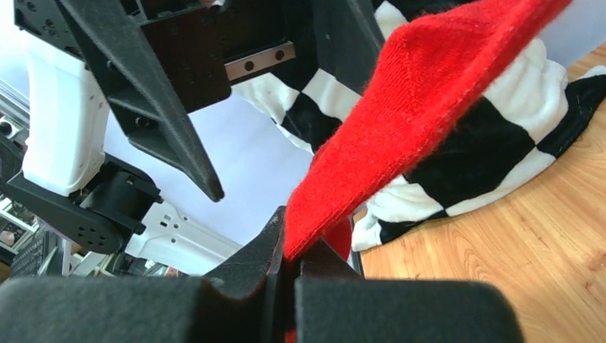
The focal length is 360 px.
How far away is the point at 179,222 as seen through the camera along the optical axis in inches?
17.51

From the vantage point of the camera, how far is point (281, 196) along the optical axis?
79.3 cm

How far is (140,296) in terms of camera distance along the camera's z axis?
0.033 metres

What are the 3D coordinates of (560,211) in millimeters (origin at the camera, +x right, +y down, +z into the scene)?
(318, 50, 436)

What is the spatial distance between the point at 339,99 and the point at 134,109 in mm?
333

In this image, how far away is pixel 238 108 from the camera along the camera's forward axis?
687 millimetres

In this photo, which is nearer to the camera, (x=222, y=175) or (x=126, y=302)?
(x=126, y=302)

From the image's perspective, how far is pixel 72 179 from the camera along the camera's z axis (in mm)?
367

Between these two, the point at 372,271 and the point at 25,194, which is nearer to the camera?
the point at 25,194

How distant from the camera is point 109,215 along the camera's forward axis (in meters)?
0.393

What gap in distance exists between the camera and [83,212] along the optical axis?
14.87 inches

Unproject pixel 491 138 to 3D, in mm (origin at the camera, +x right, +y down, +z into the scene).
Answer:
(246, -43, 464)

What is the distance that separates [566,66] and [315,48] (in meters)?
0.612

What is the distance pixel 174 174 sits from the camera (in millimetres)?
749

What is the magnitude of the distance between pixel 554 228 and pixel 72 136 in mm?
533

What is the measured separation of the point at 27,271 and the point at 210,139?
409mm

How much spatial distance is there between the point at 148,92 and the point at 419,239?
52.0 centimetres

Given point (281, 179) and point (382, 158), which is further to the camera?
point (281, 179)

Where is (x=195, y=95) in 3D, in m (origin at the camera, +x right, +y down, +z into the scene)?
(-0.057, -0.041, 0.194)

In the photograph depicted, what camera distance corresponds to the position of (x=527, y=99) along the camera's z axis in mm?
461

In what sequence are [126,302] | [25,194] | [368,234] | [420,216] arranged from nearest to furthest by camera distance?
[126,302]
[25,194]
[420,216]
[368,234]

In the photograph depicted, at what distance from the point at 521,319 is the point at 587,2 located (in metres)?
0.528

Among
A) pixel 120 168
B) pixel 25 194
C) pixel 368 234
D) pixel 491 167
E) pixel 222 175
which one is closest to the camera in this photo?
pixel 25 194
